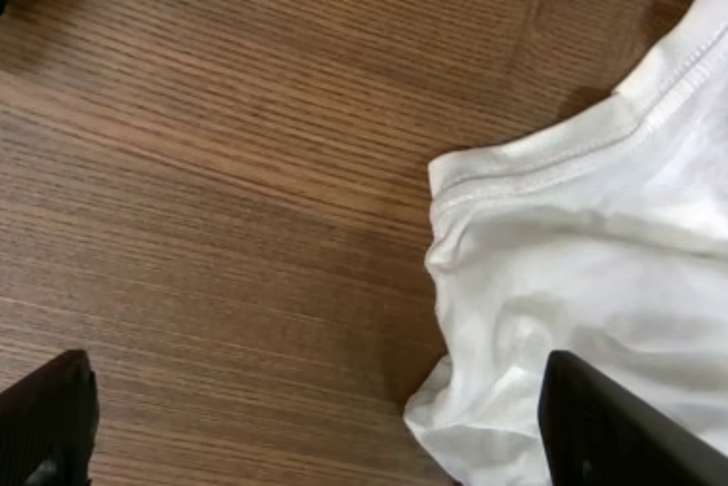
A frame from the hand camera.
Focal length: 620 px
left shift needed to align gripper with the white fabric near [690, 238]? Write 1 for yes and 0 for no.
0
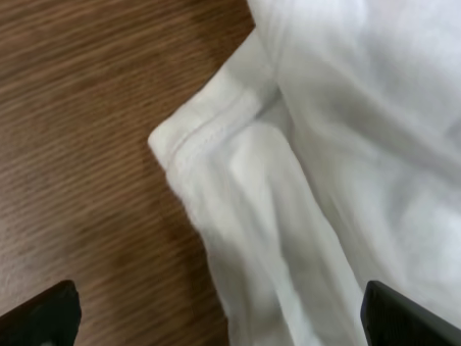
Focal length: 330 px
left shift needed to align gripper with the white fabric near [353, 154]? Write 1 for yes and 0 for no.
0
